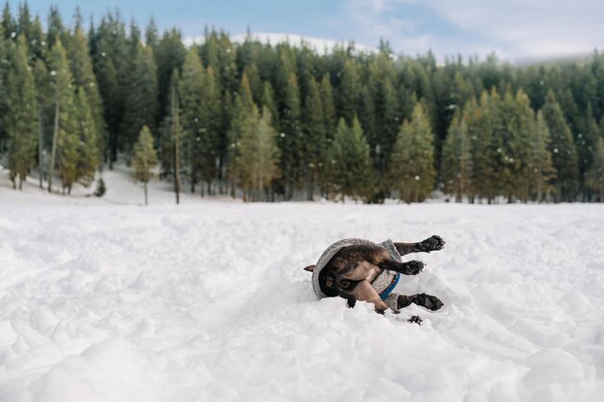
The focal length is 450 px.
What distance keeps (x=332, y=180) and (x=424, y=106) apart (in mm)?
26983

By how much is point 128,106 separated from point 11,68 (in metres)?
16.7

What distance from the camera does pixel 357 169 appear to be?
5213 centimetres

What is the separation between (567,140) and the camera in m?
62.7

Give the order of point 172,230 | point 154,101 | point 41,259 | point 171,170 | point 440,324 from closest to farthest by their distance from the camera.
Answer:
point 440,324 < point 41,259 < point 172,230 < point 171,170 < point 154,101

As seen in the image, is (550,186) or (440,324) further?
(550,186)

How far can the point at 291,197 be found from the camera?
2336 inches

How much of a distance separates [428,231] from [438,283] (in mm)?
4894

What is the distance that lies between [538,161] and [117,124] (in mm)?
58777

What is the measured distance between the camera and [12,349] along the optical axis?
3.10 metres

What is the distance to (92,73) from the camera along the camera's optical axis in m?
64.8

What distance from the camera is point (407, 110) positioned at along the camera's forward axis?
68.9 metres

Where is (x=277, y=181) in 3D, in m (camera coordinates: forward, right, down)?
(56.59, -3.04, -2.43)

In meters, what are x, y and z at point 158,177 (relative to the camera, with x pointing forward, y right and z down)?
(53.86, -17.14, -2.78)

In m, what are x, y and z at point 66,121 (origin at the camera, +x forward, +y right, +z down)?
(47.85, -25.00, -8.43)

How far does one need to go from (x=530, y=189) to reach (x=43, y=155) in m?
58.0

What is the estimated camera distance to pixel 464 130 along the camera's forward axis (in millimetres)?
53584

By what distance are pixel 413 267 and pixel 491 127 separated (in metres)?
55.3

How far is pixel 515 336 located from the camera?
12.3 ft

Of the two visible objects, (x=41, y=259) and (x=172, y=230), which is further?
(x=172, y=230)

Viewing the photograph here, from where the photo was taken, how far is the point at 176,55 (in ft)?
261

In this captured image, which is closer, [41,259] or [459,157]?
[41,259]

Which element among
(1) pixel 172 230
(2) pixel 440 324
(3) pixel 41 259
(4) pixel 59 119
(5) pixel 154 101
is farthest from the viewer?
(5) pixel 154 101
